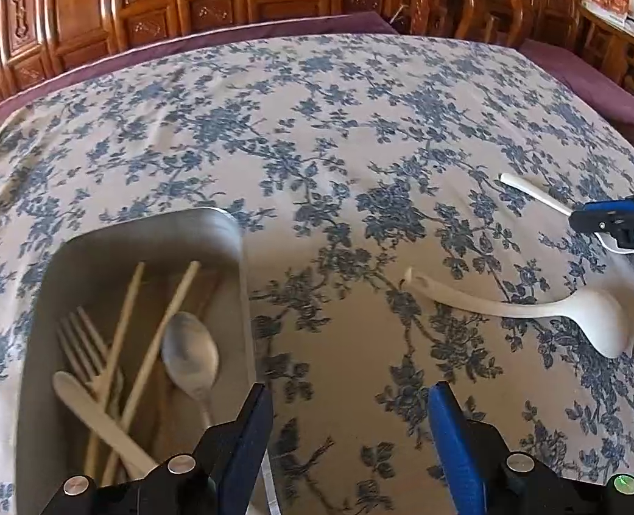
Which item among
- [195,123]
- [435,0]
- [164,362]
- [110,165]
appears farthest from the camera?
[435,0]

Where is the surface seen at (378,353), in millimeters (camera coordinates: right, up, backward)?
(34, -53, -199)

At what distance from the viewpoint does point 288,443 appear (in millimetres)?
168

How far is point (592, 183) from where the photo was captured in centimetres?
31.2

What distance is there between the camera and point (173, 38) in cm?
101.4

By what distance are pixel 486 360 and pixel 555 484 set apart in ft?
0.476

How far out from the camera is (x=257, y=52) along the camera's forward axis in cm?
51.2

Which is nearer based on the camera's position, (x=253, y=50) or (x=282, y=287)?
(x=282, y=287)

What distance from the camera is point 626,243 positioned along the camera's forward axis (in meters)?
0.187

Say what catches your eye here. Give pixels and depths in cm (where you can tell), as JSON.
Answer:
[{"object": "white ladle spoon", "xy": [524, 306], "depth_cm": 21.2}, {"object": "metal tray", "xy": [237, 255]}]

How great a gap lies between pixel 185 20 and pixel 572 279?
1259 mm

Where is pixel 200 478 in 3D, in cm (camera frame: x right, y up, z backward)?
(-2.7, -4.7, -6.9)

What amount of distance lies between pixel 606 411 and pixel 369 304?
169 millimetres

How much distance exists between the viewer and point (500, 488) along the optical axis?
2.45 inches

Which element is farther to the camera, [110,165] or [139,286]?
[110,165]

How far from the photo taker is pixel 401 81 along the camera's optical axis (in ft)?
1.416

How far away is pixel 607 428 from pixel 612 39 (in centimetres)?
148.1

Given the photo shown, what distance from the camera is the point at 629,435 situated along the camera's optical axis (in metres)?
0.152
